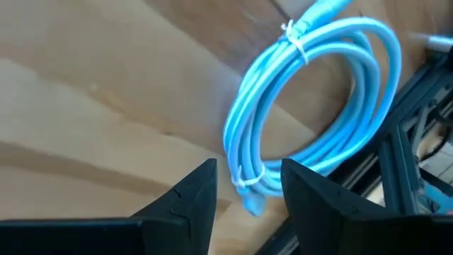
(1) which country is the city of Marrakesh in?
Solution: Morocco
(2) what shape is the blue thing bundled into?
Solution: It's wound into a long oval loop.
(3) Is the spot at <396, 177> positioned to the left or right of the gripper in this frame?
Solution: Right.
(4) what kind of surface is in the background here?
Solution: brown, looks like cardboard or wood
(5) How far in front of the tool tip does the spot at <396, 177> sit along the approach axis, ignoring sideways offset? No need to be exact.
Solution: 9cm.
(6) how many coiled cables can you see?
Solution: just one
